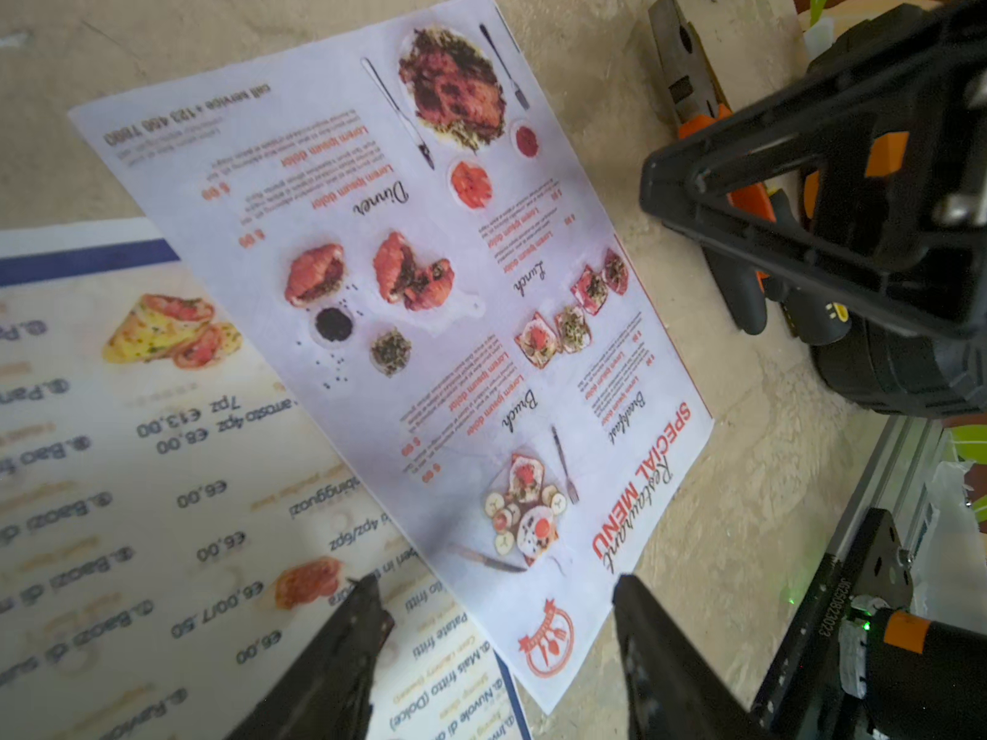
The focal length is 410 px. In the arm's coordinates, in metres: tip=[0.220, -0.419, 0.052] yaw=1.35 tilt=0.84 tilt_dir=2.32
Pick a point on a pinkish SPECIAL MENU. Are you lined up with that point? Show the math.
Pinkish SPECIAL MENU: pixel (357, 178)
Where the gripper would land if lowered straight down: (438, 563)
Gap right in the picture ≈ -0.033 m
Gap up in the picture ≈ 0.109 m
Picture right, in the arm's axes = (cos(yaw), sin(yaw)) = (cos(1.35), sin(1.35)) = (0.219, 0.976)
Picture up, in the arm's axes = (-sin(yaw), cos(yaw)) = (-0.976, 0.219)
Move = gap right × picture right + gap up × picture up = -0.033 × (0.219, 0.976) + 0.109 × (-0.976, 0.219) = (-0.114, -0.008) m
New position = tip + move = (0.220, -0.419) + (-0.114, -0.008) = (0.106, -0.427) m
Length of the move = √((-0.114)² + (-0.008)²) = 0.114 m
Lined up (within 0.02 m)? 0.114 ≥ 0.02, so no
